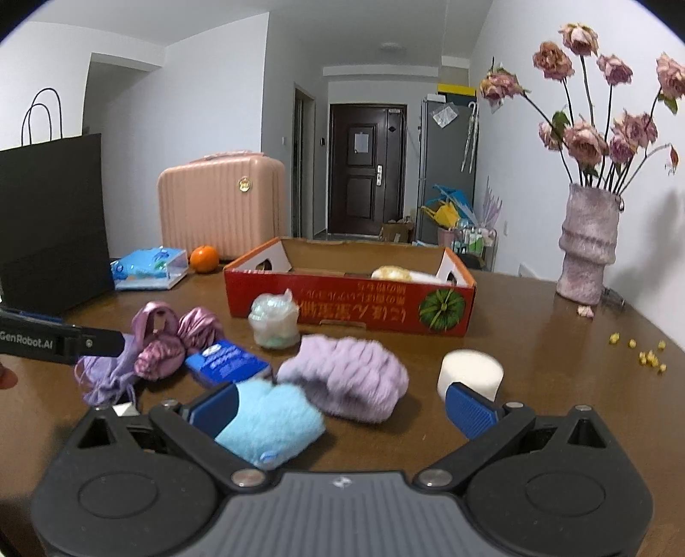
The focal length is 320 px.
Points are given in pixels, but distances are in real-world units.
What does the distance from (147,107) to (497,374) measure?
4031 mm

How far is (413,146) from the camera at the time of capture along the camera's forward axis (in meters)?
4.230

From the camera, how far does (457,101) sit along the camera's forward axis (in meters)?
2.494

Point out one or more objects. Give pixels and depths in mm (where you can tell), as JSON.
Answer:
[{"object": "red cardboard box", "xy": [351, 306], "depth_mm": 396}, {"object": "black paper bag", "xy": [51, 218]}, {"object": "yellow-and-white plush toy", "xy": [391, 274]}, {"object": "purple fuzzy ribbed headband-like roll", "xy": [346, 377], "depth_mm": 233}, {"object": "white foam cylinder", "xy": [470, 372], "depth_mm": 268}, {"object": "small blue printed packet", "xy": [229, 362], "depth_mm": 283}]

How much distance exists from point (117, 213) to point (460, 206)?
3.861 m

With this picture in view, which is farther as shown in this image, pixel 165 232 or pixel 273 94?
pixel 273 94

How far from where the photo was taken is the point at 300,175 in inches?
150.32

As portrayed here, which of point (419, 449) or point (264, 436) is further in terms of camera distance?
point (419, 449)

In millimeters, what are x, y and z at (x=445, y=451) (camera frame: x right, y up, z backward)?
(79, -110, -222)

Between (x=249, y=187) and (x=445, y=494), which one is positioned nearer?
(x=445, y=494)

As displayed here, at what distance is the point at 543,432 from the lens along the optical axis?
7.4 centimetres

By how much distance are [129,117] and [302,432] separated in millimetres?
4194

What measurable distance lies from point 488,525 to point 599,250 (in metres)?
0.654

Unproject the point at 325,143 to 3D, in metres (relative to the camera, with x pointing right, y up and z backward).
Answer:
(-0.267, 2.489, -4.336)

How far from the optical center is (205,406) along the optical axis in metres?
0.098

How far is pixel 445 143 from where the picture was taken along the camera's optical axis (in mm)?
2640

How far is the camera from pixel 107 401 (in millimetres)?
219

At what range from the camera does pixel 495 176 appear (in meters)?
1.969
